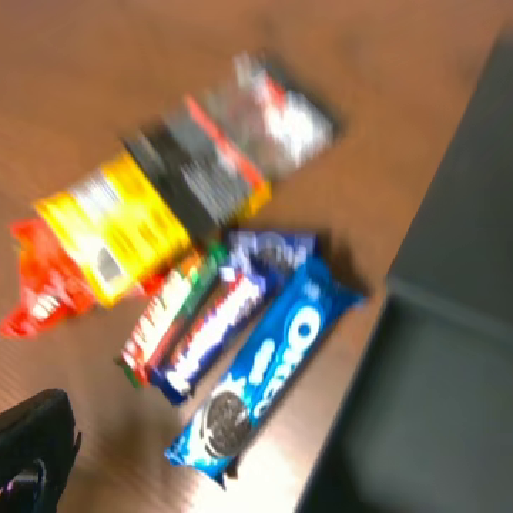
The arm's lateral step to align the jaws with the crinkled red snack packet at <56, 292> is twenty centimetres left.
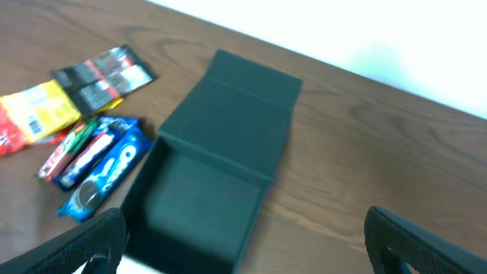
The arm's lateral step to align the jaws with the Oreo packet at <107, 175> is twenty-three centimetres left.
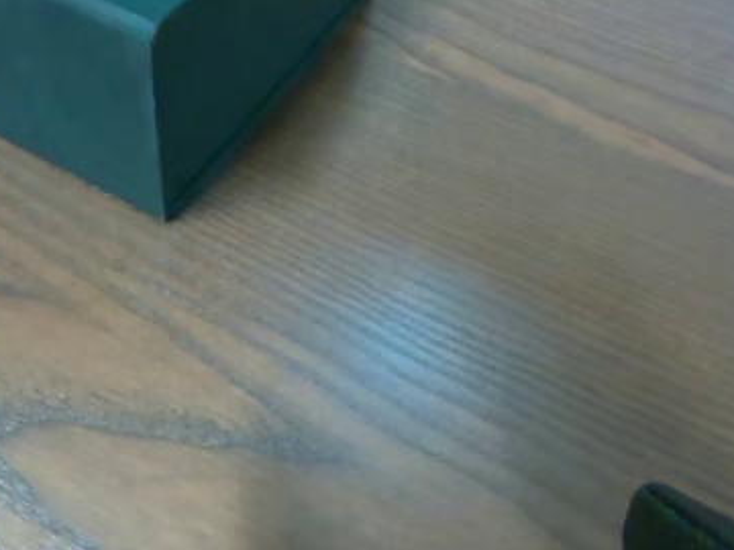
The arm's lateral step to align the jaws with the box at <117, 45> is five centimetres left.
